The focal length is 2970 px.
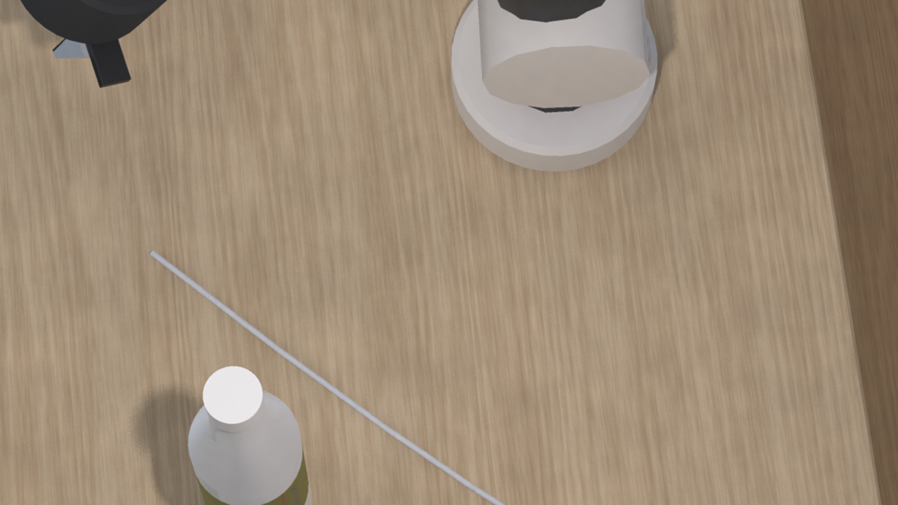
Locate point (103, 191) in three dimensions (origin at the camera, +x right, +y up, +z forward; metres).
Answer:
(-0.206, 0.036, 1.777)

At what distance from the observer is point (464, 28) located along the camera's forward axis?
5.815 feet

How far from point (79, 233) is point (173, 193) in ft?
0.198

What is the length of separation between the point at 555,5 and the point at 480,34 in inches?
2.99

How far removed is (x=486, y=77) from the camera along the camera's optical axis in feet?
5.433

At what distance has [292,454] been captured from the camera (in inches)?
62.06

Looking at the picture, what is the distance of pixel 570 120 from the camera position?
175.4 cm

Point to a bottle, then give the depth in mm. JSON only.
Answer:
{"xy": [246, 445], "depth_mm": 1534}

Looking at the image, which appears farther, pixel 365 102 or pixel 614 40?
pixel 365 102

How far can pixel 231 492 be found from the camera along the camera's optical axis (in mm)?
1574

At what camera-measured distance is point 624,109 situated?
1.756 metres

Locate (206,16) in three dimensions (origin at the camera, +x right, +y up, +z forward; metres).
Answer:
(-0.148, 0.144, 1.812)

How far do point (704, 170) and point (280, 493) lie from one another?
1.160 ft

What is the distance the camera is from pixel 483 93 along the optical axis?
175.9 cm

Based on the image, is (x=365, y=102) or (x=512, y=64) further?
(x=365, y=102)

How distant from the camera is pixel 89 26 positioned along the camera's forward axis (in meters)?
1.570

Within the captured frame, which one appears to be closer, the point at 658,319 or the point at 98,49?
the point at 98,49

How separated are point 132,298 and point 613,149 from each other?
299mm
